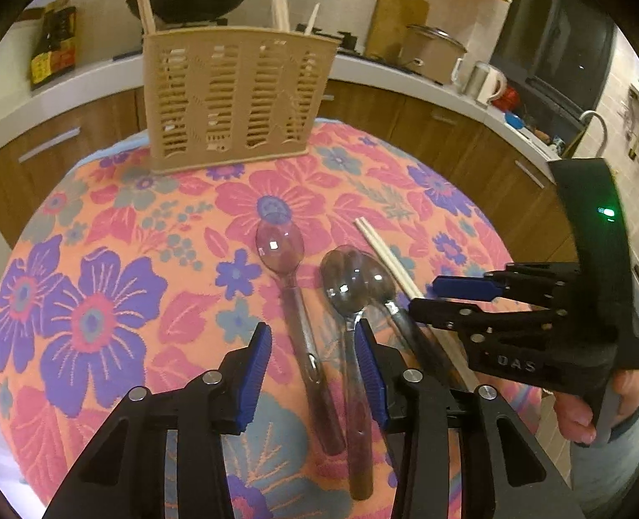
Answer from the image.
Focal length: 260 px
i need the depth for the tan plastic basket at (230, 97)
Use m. 0.190 m
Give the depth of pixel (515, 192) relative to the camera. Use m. 0.720 m
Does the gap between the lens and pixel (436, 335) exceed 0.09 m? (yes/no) Yes
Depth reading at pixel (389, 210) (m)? 0.263 m
